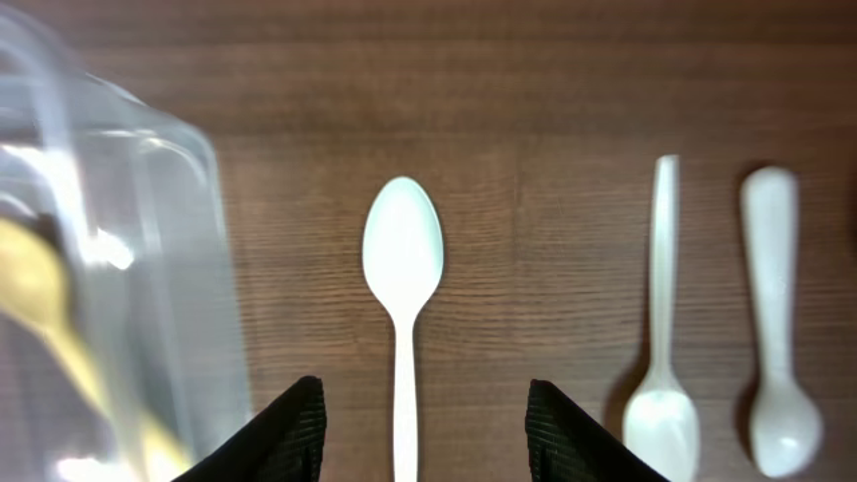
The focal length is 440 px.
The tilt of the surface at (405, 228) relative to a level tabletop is 2°.
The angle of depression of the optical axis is 83°.
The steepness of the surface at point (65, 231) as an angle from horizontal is 0°.
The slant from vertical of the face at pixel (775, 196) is 82°.
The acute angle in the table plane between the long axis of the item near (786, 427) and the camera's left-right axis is 79°.
